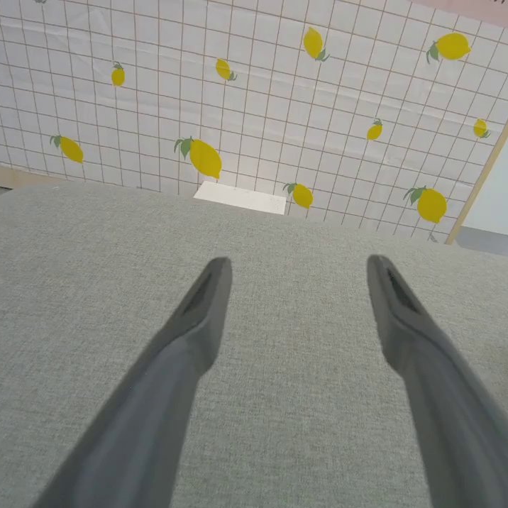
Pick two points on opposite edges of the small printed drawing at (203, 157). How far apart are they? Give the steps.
Physical size ≈ 12.3 cm
Opposite edges: (181, 138), (219, 171)
Size in the image = √((219 - 181)² + (171 - 138)²) = 50 px
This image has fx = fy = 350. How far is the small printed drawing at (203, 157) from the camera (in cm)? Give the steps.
Distance = focal length · physical size / size in the image = 350 · 12.3 / 50 = 86.1 cm
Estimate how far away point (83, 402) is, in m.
0.18
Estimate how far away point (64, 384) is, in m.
0.19
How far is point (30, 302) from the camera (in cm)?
23.2
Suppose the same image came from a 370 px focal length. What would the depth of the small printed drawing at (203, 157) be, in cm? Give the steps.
Distance = focal length · physical size / size in the image = 370 · 12.3 / 50 = 91.0 cm
